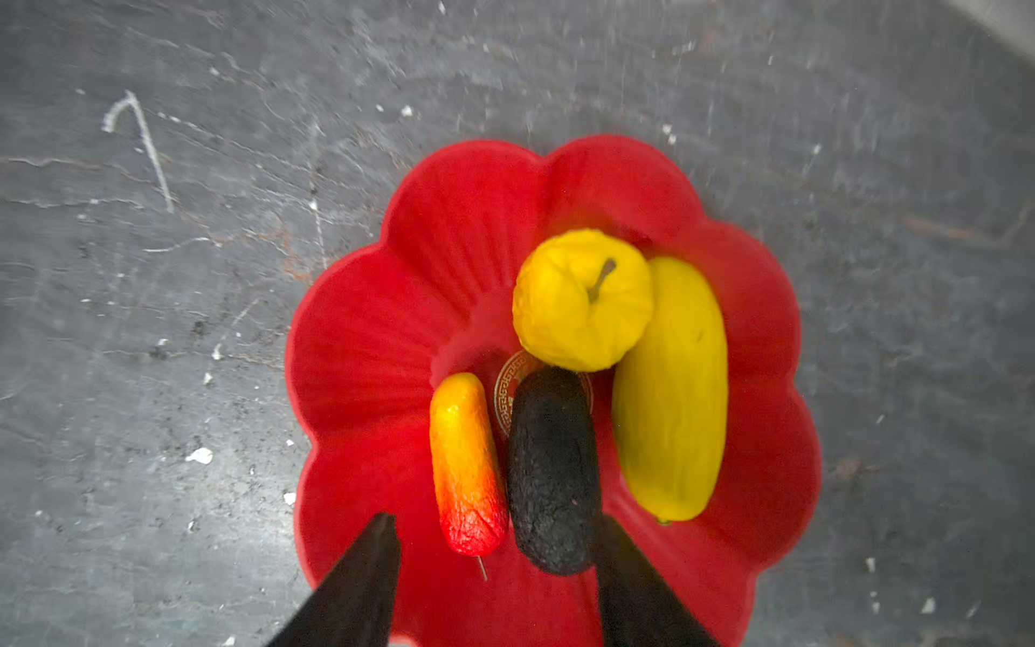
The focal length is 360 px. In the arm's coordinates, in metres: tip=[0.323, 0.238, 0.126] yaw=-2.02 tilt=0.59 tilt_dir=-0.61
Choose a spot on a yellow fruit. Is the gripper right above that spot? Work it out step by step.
Yellow fruit: pixel (670, 392)
Going straight down, the gripper lands at: (481, 454)
Gap right in the picture ≈ 0.086 m
Gap up in the picture ≈ 0.027 m
Picture right, in the arm's axes = (cos(yaw), sin(yaw)) = (cos(-2.02), sin(-2.02)) = (-0.434, -0.901)
Picture up, in the arm's axes = (-sin(yaw), cos(yaw)) = (0.901, -0.434)
Move = gap right * picture right + gap up * picture up = 0.086 * (-0.434, -0.901) + 0.027 * (0.901, -0.434) = (-0.013, -0.089) m
Target = tip + move = (0.323, 0.238) + (-0.013, -0.089) = (0.310, 0.149) m
Length of the move = sqrt((-0.013)^2 + (-0.089)^2) = 0.090 m
Lined up (within 0.02 m)? 0.090 >= 0.02, so no
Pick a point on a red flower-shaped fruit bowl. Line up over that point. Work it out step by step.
Red flower-shaped fruit bowl: pixel (404, 315)
Going straight down, the gripper lands at: (481, 454)
Gap right in the picture ≈ -0.039 m
Gap up in the picture ≈ 0.062 m
Picture right, in the arm's axes = (cos(yaw), sin(yaw)) = (cos(-2.02), sin(-2.02)) = (-0.434, -0.901)
Picture up, in the arm's axes = (-sin(yaw), cos(yaw)) = (0.901, -0.434)
Move = gap right * picture right + gap up * picture up = -0.039 * (-0.434, -0.901) + 0.062 * (0.901, -0.434) = (0.073, 0.008) m
Target = tip + move = (0.323, 0.238) + (0.073, 0.008) = (0.396, 0.246) m
Length of the move = sqrt(0.073^2 + 0.008^2) = 0.073 m
Lined up to begin with (within 0.02 m)? 0.073 >= 0.02, so no
